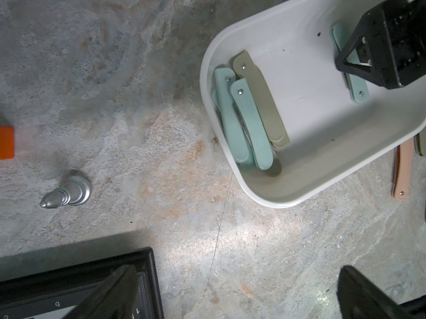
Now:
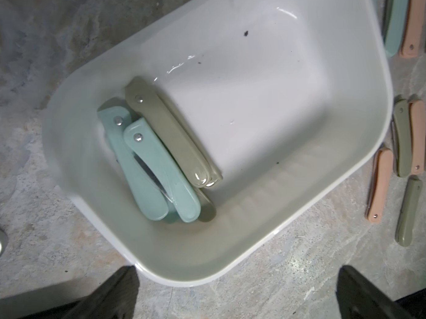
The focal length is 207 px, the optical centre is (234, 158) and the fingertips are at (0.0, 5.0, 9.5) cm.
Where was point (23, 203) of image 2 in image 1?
[106, 160]
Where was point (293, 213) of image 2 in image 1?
[333, 177]
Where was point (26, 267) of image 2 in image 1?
[102, 214]
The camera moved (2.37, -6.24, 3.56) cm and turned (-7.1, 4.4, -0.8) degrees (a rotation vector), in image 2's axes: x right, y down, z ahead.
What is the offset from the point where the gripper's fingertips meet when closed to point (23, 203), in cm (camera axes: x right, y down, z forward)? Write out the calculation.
Same point in image 1: (106, 160)
Lens distortion: small
With the camera's turn undone = (106, 160) rotated by (7.1, -4.4, 0.8) degrees = (82, 132)
Parallax in y = 132 - 203 = -71 px
Pixels from centre = 132 - 158 = -26 px
Depth = (focal length * move down - pixels from centre * move ahead) / parallax = (207 * (-6.24) - (-26) * 3.56) / (-71) = (-1291.68 - (-92.56)) / (-71) = -1199.12 / (-71) = 16.9 cm
Right of the camera ~ -17.3 cm
Down from the camera ~ 3.4 cm
Offset = (right, down, depth) - fingertips = (-17.3, 3.4, 16.9) - (0.0, 5.0, 9.5) = (-17.3, -1.6, 7.4) cm
Would closing now pinch that exact spot? no
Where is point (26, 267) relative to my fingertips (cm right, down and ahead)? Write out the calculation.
Same point in image 1: (102, 214)
Lens distortion: small
With the camera's turn undone = (102, 214) rotated by (7.1, -4.4, 0.8) degrees = (82, 187)
Parallax in y = 187 - 267 = -80 px
Pixels from centre = 187 - 158 = 29 px
Depth = (focal length * move down - pixels from centre * move ahead) / parallax = (207 * (-6.24) - 29 * 3.56) / (-80) = (-1291.68 - 103.24) / (-80) = -1394.92 / (-80) = 17.4 cm
Right of the camera ~ -17.6 cm
Down from the camera ~ 8.6 cm
Offset = (right, down, depth) - fingertips = (-17.6, 8.6, 17.4) - (0.0, 5.0, 9.5) = (-17.6, 3.6, 7.9) cm
Would closing now pinch that exact spot? no
